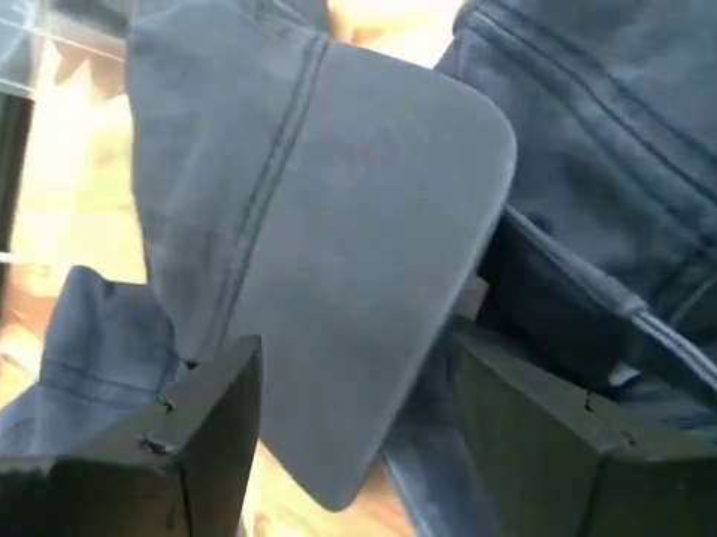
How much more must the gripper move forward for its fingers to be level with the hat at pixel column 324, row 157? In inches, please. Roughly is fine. 2
